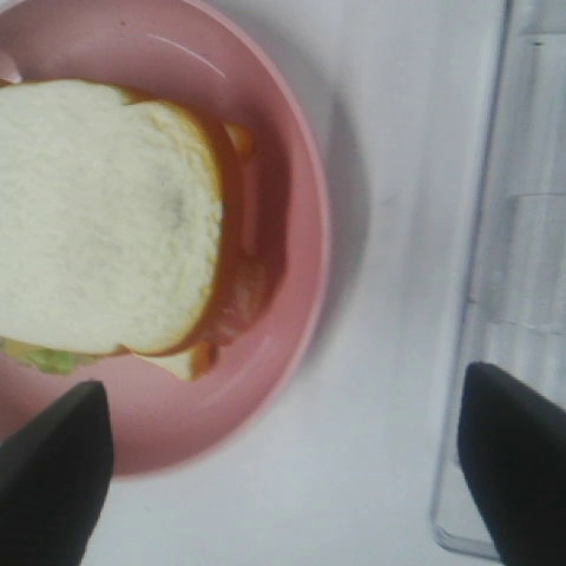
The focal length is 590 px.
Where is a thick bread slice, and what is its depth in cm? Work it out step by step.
Pixel: (80, 205)
Opposite edges: (60, 349), (87, 81)
Size in pixels = √((87 - 60)² + (349 - 81)²) = 269 px
Physical size ≈ 10.0 cm
Depth = focal length · physical size / size in pixels = 590 · 10.0 / 269 = 21.9 cm
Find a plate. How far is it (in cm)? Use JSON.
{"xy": [177, 50], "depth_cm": 24.8}
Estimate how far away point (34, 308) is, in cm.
22.8
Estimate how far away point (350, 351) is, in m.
0.251
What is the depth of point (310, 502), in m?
0.262
